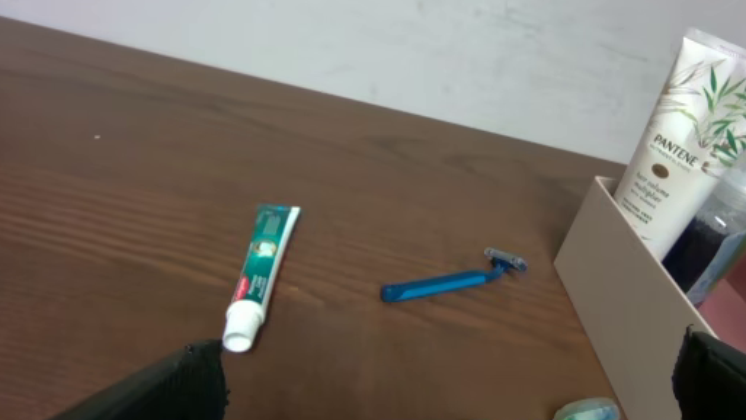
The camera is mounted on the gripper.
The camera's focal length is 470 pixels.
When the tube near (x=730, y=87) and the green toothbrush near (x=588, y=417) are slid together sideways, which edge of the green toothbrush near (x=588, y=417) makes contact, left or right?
right
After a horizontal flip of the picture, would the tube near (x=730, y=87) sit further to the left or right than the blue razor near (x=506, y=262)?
left
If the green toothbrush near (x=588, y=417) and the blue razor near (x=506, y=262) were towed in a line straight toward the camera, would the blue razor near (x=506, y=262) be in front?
no
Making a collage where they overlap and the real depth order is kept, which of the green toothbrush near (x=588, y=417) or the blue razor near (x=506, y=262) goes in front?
the green toothbrush
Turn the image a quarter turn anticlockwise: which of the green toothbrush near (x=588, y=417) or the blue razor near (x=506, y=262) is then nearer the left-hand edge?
the blue razor
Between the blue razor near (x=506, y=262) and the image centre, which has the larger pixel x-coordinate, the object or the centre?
the object
